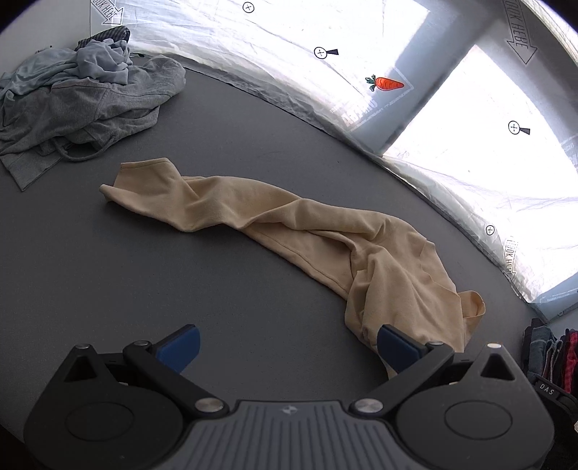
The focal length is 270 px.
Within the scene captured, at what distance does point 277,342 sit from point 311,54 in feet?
1.738

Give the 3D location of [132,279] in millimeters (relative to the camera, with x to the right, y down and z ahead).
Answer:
(-169, 16, 256)

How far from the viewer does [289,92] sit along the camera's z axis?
0.494m

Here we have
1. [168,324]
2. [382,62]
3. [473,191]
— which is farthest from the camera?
[473,191]

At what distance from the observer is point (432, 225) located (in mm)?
515

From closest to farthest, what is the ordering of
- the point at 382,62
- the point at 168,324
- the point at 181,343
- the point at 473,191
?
1. the point at 181,343
2. the point at 168,324
3. the point at 382,62
4. the point at 473,191

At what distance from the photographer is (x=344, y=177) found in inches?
18.32

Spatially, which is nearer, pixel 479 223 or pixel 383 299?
pixel 383 299

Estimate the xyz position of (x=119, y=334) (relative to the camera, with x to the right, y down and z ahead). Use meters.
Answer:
(-0.170, 0.070, 0.225)

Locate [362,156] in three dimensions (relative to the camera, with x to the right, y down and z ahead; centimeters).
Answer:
(15.6, -22.8, 52.5)

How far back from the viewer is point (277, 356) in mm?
279

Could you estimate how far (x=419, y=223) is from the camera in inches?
19.46

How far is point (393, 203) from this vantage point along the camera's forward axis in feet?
1.603

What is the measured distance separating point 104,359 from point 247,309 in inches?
8.38

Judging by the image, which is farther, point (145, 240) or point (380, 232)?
point (380, 232)

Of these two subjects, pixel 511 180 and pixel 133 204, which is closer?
pixel 133 204

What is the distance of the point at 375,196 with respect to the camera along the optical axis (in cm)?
47.6

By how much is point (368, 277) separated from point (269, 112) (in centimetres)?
38.5

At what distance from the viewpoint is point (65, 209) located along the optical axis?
0.832ft

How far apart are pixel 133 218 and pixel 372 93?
468 millimetres

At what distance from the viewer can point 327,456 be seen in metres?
0.045

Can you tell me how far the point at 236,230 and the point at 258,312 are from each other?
0.110 metres

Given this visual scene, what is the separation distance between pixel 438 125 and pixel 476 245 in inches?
12.24
